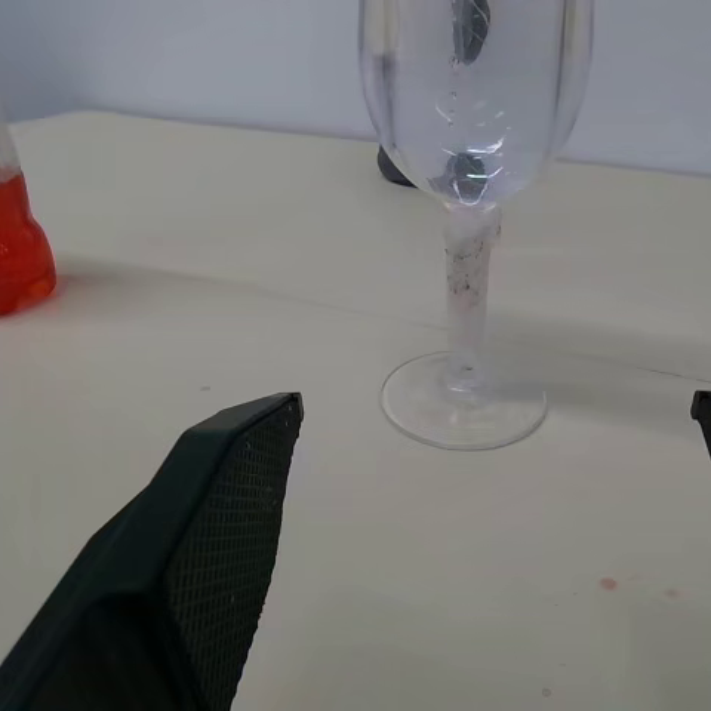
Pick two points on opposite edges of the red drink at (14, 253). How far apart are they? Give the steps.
Actual size ~ 7.3 cm
Edge pixels: (14, 168), (14, 310)
Size in the image = 310 - 168 = 142 px
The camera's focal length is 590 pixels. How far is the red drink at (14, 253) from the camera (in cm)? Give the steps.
Distance from the camera = focal length * actual size / size in the image = 590 * 7.3 / 142 = 30.3 cm
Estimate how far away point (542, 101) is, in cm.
16.6
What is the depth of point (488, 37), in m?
0.154
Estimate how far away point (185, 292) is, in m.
0.329
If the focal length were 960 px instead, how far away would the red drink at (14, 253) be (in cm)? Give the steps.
Distance from the camera = focal length * actual size / size in the image = 960 * 7.3 / 142 = 49.4 cm
